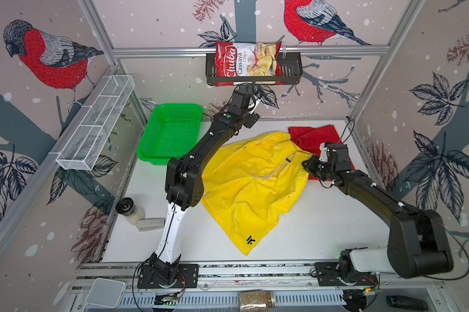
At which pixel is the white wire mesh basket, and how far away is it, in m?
(115, 90), 0.929 m
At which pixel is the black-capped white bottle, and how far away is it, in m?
(125, 206), 0.792 m
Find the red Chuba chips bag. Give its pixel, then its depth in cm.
(237, 63), 89.2 cm
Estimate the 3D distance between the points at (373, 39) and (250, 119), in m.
0.635
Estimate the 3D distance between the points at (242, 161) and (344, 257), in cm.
54.0
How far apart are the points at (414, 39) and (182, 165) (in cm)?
104.9
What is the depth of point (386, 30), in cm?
90.2
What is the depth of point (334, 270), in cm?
74.7
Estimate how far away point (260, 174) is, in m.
0.986
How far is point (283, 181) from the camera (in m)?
0.952
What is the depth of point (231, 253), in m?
0.807
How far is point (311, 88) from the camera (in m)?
1.139
